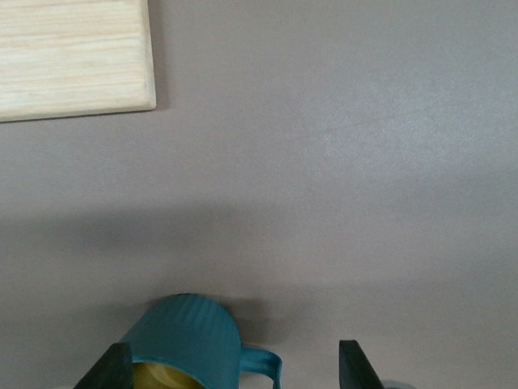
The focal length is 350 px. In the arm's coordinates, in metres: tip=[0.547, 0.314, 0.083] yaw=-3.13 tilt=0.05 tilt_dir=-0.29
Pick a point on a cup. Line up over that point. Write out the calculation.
Cup: at (189, 354)
Where the gripper would land: (248, 292)
Offset right in the picture ≈ -0.026 m
Offset up in the picture ≈ -0.011 m
Picture right, in the arm's axes = (cos(yaw), sin(yaw)) = (cos(-3.13), sin(-3.13)) = (-1.000, -0.012)
Picture up, in the arm's axes = (-sin(yaw), cos(yaw)) = (0.012, -1.000)
Move = offset right * picture right + offset up * picture up = -0.026 * (-1.000, -0.012) + (-0.011) * (0.012, -1.000) = (0.026, 0.011) m
Target = tip + move = (0.547, 0.314) + (0.026, 0.011) = (0.573, 0.325) m
Distance to move = sqrt(0.026^2 + 0.011^2) = 0.028 m
Lined up before moving (within 0.02 m)? 0.028 >= 0.02, so no
